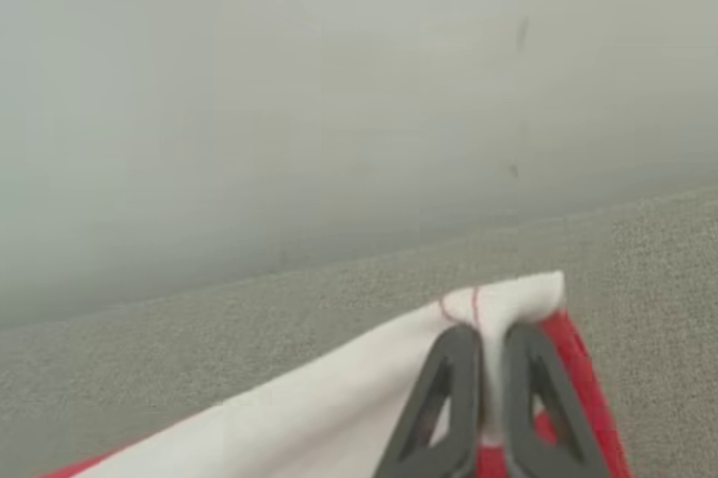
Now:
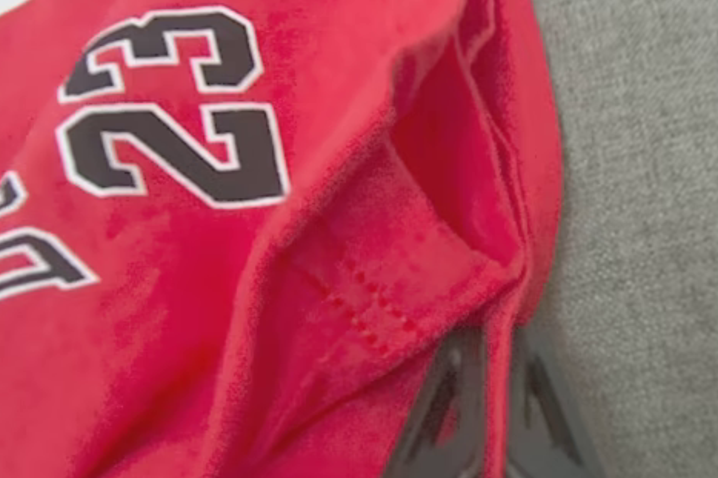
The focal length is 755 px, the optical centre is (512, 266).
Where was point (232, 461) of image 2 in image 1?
out of view
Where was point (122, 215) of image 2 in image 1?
out of view
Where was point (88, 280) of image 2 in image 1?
out of view
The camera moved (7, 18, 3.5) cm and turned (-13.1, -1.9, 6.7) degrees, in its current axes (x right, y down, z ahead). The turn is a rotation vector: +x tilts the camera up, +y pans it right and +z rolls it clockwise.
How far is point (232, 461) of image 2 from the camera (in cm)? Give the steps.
In image 1: out of view, so can't triangulate
Depth by eye ≈ 9.3 cm
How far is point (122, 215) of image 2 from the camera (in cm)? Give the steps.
In image 1: out of view, so can't triangulate
Depth by eye ≈ 10.1 cm
